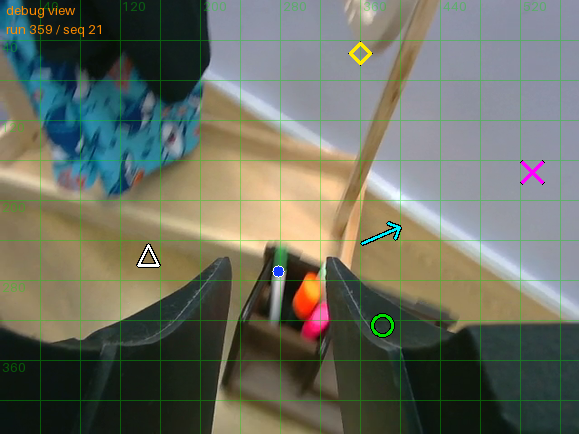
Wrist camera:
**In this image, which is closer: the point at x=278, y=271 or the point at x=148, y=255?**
The point at x=278, y=271.

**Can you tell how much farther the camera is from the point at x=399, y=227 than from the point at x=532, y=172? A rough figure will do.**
About 11 centimeters.

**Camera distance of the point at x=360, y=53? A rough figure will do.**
About 54 centimeters.

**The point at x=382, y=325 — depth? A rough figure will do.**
About 8 centimeters.

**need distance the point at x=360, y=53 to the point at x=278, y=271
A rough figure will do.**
About 38 centimeters.

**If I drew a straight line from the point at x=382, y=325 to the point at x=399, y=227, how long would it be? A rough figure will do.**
About 53 centimeters.

